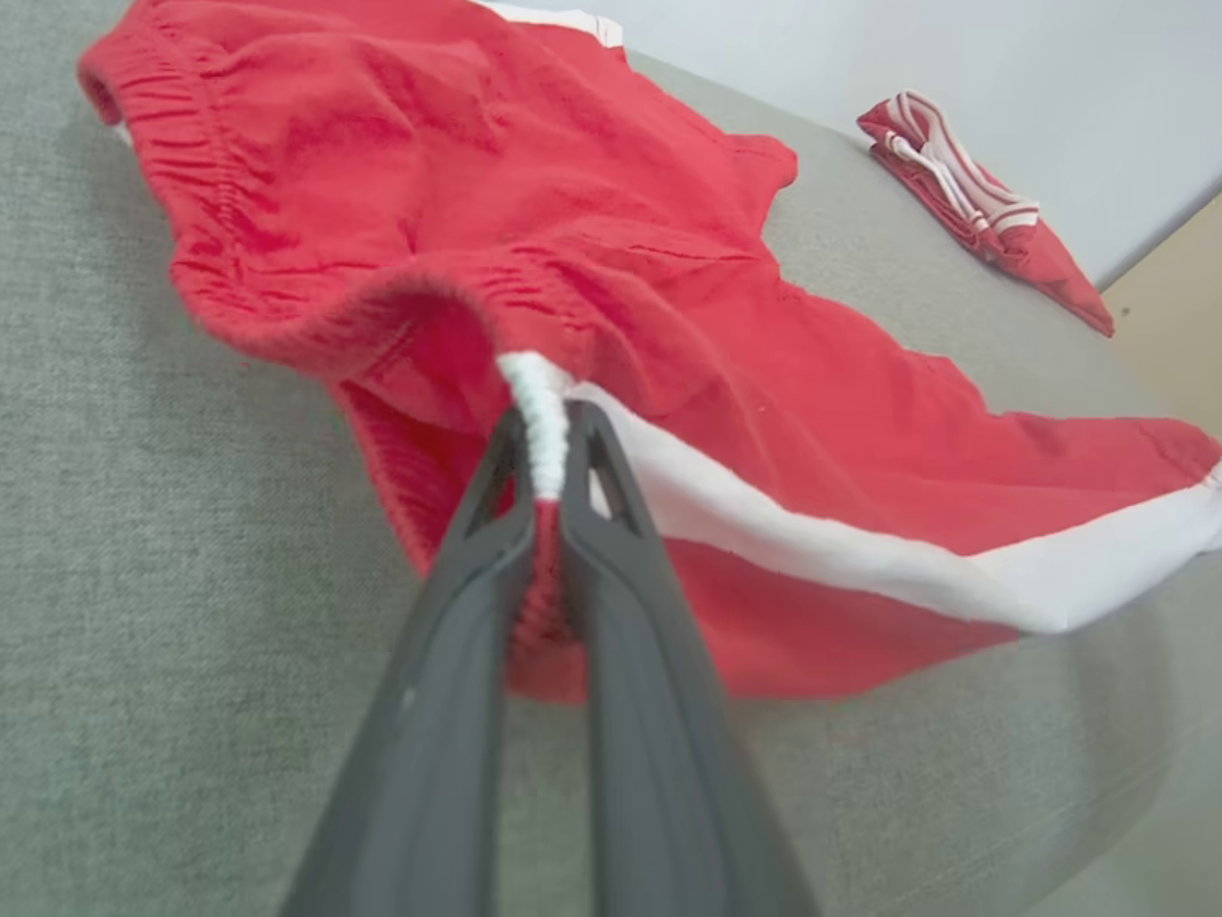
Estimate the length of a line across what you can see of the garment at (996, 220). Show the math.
Physical size ≈ 25.8 cm
Opposite edges: (878, 106), (1112, 333)
Apparent size = sqrt((1112 - 878)^2 + (333 - 106)^2) = 326 px
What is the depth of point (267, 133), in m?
0.179
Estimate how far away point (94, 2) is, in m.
0.224
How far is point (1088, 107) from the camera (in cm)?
92.3
